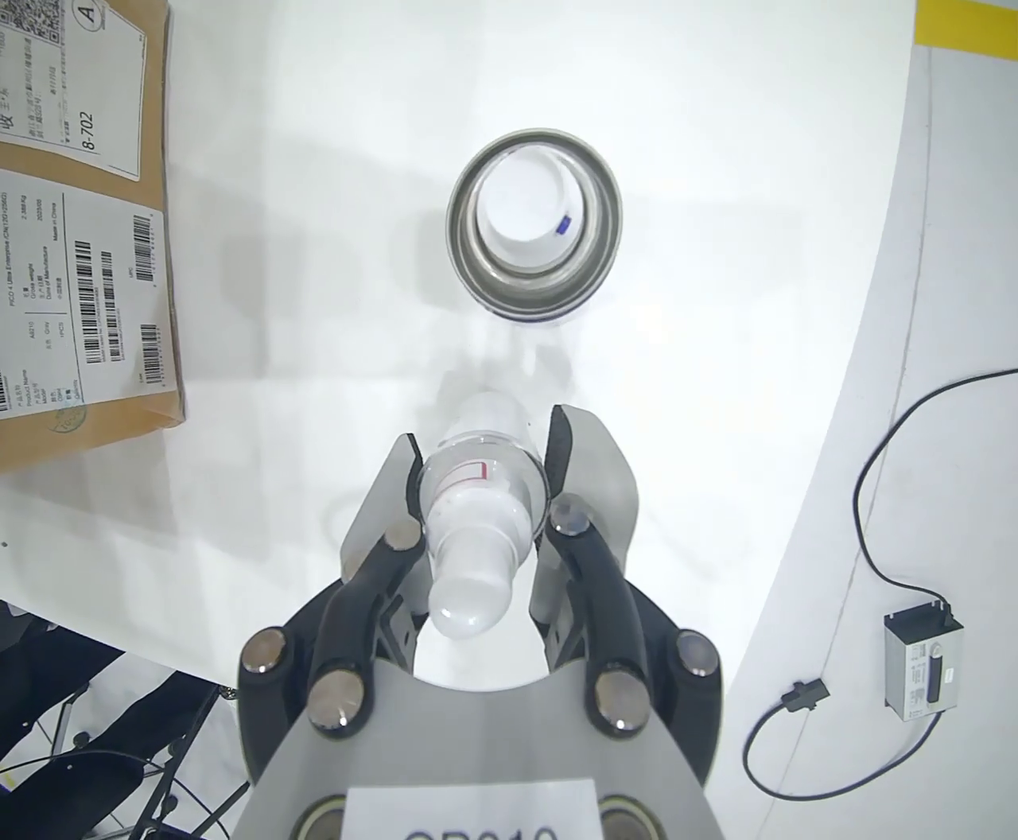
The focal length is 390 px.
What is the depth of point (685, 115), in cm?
15.5
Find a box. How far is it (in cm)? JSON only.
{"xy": [90, 366], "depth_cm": 17.5}
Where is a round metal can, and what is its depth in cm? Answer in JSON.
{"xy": [518, 296], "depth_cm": 9.3}
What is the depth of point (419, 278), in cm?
19.0
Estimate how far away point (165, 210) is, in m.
0.199
